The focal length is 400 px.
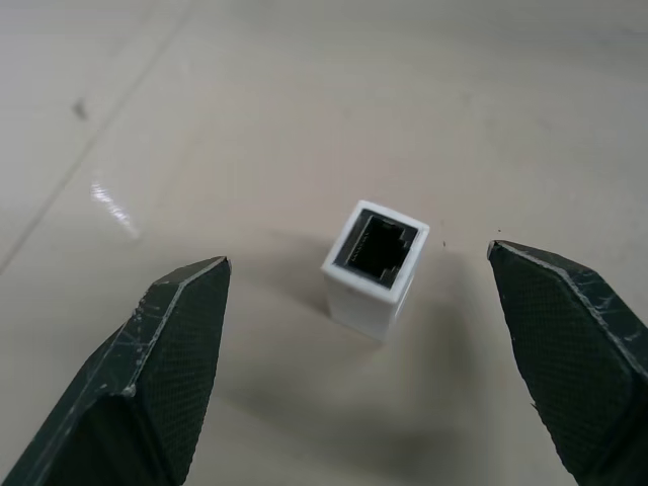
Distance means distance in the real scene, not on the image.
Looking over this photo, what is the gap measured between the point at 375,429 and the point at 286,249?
54 mm

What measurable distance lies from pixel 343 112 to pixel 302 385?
9.1 centimetres

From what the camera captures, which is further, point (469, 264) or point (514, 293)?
point (469, 264)

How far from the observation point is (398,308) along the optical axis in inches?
3.80

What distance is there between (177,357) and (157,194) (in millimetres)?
80

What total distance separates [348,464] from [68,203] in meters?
0.121

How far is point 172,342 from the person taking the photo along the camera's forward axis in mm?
67

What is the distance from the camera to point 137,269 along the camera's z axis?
0.396 feet

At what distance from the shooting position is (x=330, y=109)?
141mm

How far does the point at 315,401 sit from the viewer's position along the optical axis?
0.098m

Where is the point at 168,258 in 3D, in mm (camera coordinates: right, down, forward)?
(-46, 4, 121)

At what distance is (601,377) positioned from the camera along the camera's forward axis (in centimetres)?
6.1

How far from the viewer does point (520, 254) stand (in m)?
0.087

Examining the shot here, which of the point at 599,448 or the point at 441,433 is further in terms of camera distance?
the point at 441,433

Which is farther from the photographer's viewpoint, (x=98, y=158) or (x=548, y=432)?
(x=98, y=158)

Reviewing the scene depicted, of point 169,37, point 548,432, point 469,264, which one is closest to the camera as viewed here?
point 548,432

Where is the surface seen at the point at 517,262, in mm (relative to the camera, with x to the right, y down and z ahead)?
(43, 4, 88)

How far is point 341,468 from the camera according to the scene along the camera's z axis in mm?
90

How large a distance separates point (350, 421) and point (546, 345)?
47mm

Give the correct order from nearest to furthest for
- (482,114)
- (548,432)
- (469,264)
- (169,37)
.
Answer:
(548,432) → (469,264) → (482,114) → (169,37)

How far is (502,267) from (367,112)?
0.241 feet

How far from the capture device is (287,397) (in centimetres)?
9.8

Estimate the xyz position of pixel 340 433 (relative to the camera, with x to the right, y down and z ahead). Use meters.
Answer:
(0.004, 0.044, 0.094)
